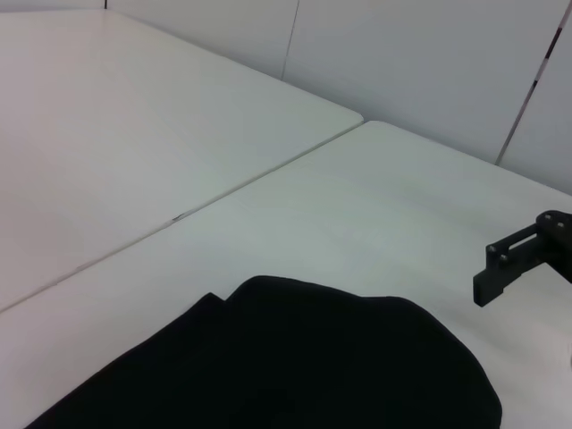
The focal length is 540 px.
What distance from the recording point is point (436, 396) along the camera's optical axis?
368 mm

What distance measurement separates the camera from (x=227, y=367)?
0.353 metres

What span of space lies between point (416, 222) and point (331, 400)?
298 millimetres

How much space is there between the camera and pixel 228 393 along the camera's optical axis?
33.6 centimetres

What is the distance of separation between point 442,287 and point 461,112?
389 mm

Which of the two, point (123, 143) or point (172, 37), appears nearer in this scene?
point (123, 143)

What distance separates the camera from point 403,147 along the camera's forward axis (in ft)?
2.601

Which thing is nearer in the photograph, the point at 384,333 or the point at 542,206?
the point at 384,333

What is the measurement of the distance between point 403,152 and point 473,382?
1.466 ft

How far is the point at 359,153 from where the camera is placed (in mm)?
739

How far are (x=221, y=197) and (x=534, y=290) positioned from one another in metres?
0.321

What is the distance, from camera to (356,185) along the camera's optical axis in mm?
651

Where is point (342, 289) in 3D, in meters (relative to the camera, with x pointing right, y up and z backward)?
(0.054, -0.061, -0.467)

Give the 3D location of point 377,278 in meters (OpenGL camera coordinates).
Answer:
(0.089, -0.055, -0.494)

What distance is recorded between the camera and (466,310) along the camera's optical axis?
47.9 cm

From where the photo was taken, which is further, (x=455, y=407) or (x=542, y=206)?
(x=542, y=206)

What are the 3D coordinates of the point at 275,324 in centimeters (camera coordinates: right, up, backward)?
(-0.3, -7.8, -39.5)

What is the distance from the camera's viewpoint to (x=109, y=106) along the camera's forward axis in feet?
2.231

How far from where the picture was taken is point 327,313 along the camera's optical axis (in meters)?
0.416

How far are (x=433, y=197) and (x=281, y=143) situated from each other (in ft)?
0.665

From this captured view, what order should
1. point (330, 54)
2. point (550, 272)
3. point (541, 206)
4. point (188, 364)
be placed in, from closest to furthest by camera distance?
point (188, 364) → point (550, 272) → point (541, 206) → point (330, 54)

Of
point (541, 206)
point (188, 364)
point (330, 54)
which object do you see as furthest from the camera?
point (330, 54)

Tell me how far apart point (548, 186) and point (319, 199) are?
1.265 feet
